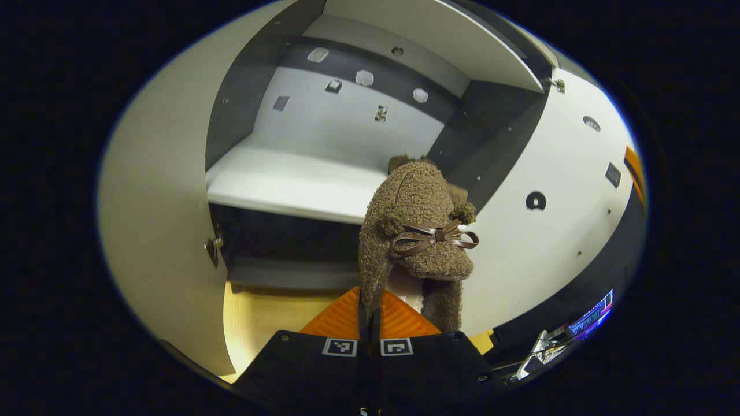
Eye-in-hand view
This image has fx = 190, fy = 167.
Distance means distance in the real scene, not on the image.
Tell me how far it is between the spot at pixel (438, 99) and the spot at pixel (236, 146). 0.516 m
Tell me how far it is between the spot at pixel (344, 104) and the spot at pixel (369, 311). 0.455 m
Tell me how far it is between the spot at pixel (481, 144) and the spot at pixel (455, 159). 0.094 m
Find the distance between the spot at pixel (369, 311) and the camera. 0.098 m
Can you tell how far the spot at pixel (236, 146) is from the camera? 0.276 m
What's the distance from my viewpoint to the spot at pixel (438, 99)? 0.402 m
